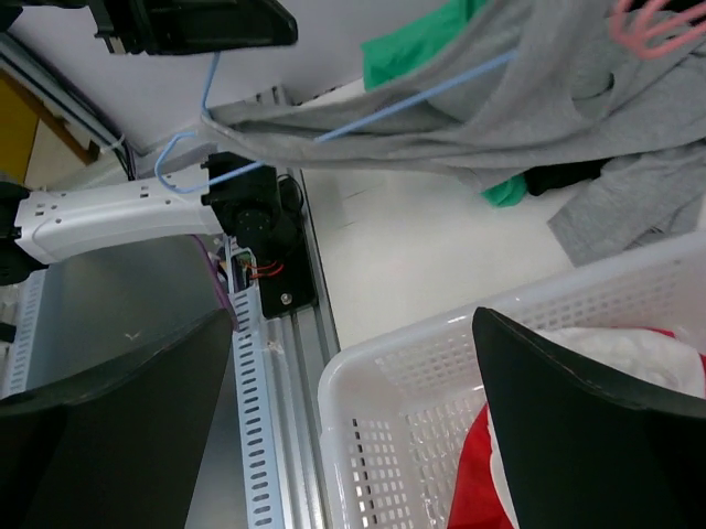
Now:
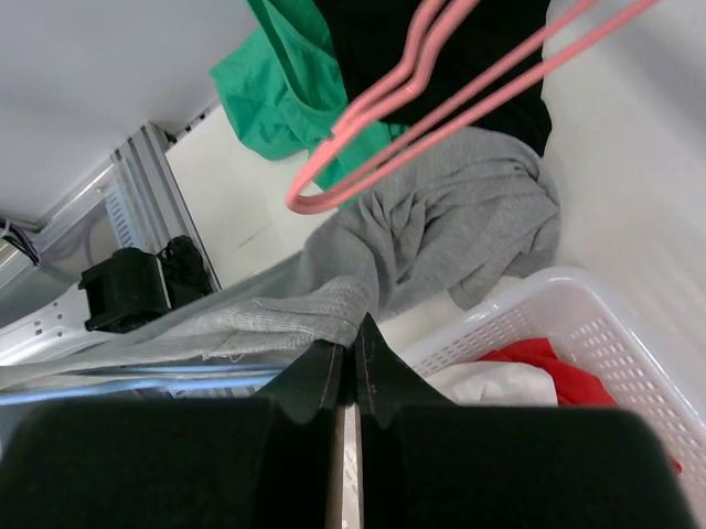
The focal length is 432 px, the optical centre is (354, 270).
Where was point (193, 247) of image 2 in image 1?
[297, 191]
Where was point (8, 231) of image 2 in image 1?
[120, 145]
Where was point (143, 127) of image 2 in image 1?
[275, 87]
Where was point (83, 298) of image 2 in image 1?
[204, 176]
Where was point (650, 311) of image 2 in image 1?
out of view
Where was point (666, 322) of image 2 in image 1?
out of view
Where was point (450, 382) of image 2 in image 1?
[572, 336]
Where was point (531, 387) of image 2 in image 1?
[670, 354]
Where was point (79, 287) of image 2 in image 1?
[202, 166]
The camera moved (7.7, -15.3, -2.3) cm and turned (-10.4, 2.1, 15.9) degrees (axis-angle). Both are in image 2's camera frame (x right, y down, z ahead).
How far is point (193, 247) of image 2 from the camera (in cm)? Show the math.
Match in image 1: (297, 191)
Lens distortion: small
Without the rotation = (297, 191) rotated by (10.4, -2.1, -15.9) degrees = (246, 129)
Parallax in y = 129 - 247 = -118 px
Pixels from centre = 129 - 270 = -141 px
Depth = (focal length * move down - pixels from centre * move ahead) / parallax = (432 * (-15.3) - (-141) * (-2.3)) / (-118) = (-6609.6 - 324.3) / (-118) = -6933.9 / (-118) = 58.8 cm
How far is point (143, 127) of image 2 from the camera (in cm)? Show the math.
Match in image 1: (275, 87)
Lens distortion: small
Without the rotation = (275, 87) rotated by (10.4, -2.1, -15.9) degrees = (186, 20)
Parallax in y = 20 - 127 = -107 px
Pixels from centre = 20 - 270 = -250 px
Depth = (focal length * move down - pixels from centre * move ahead) / parallax = (432 * (-15.3) - (-250) * (-2.3)) / (-107) = (-6609.6 - 575) / (-107) = -7184.6 / (-107) = 67.1 cm
